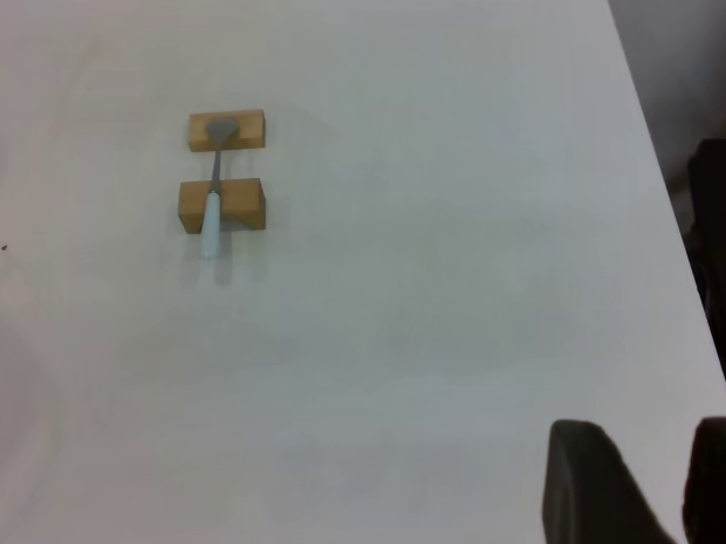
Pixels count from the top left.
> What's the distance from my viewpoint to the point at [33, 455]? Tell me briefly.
About 49.8 cm from the camera.
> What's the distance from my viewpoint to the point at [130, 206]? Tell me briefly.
About 59.9 cm from the camera.
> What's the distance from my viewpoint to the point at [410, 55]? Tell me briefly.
About 68.1 cm from the camera.
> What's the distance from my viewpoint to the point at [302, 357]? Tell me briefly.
About 53.2 cm from the camera.
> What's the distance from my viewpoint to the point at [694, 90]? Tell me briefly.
About 107.6 cm from the camera.
